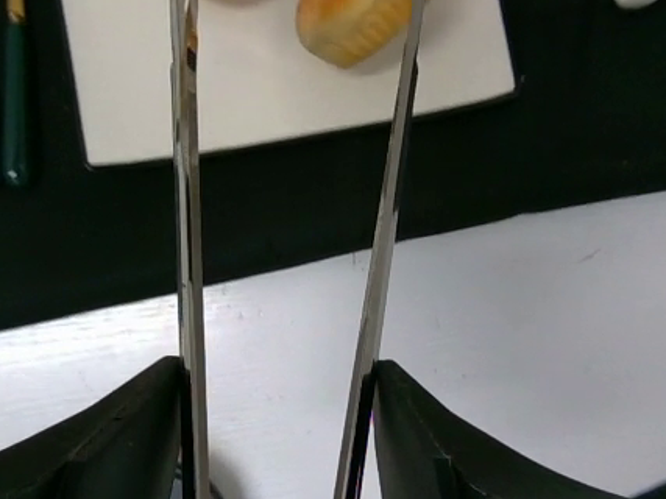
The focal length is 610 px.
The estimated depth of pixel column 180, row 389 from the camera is 141mm.
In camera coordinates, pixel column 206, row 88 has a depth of 304mm.
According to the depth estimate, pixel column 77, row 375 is 318mm from the camera.
